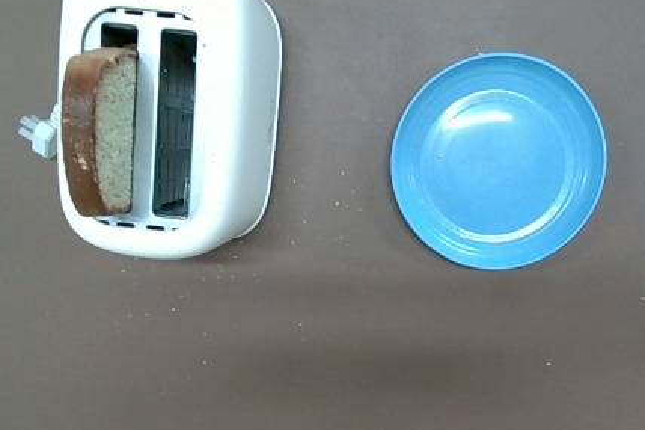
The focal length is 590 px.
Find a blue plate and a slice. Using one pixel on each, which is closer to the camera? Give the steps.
Blue plate: pixel (498, 163), depth: about 55.7 cm
Slice: pixel (100, 74), depth: about 34.0 cm
Comparison: 34.0 < 55.7
Closer to the camera: slice
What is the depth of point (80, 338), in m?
0.605
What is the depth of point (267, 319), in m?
0.597
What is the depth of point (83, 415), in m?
0.620
